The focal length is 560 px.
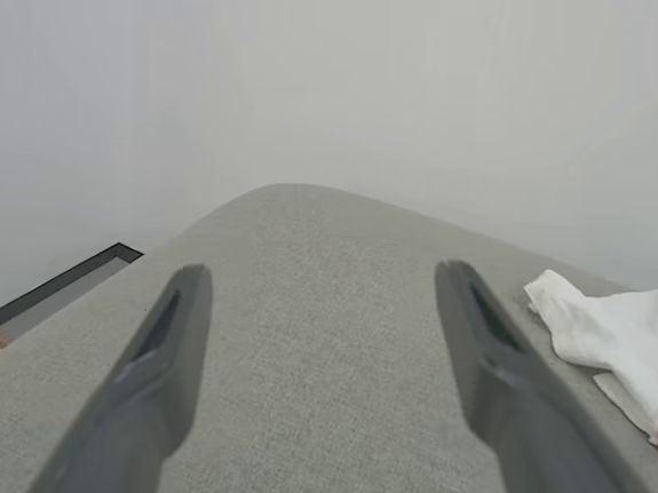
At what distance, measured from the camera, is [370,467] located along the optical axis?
0.26 meters

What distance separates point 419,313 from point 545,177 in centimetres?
34.9

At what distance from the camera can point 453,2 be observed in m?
0.56

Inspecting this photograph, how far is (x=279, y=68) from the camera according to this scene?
64.6cm

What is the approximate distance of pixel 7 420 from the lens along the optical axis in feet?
0.83

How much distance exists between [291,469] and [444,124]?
1.505 feet

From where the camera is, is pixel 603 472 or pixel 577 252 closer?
pixel 603 472

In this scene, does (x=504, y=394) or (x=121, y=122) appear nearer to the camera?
(x=504, y=394)

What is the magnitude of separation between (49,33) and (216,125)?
0.22 meters

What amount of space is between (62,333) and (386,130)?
0.44 metres

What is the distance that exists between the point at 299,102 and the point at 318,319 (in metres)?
0.40

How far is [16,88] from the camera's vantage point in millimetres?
616

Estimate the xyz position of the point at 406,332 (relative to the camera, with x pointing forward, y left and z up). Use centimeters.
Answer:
(32.5, -4.3, -4.8)

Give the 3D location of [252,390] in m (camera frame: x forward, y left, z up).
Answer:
(0.280, 0.038, -0.069)

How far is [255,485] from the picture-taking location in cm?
24.5

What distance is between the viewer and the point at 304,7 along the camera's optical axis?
0.61 metres

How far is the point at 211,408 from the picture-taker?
26.9cm

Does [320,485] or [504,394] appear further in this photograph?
[320,485]

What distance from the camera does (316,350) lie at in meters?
0.31

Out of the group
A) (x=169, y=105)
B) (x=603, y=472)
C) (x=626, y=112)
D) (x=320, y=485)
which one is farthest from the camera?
(x=169, y=105)

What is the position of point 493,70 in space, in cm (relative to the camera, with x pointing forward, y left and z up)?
(57.8, -17.2, 18.6)

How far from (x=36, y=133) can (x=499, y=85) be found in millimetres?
539

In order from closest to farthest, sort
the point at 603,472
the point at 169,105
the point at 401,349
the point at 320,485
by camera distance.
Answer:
1. the point at 603,472
2. the point at 320,485
3. the point at 401,349
4. the point at 169,105
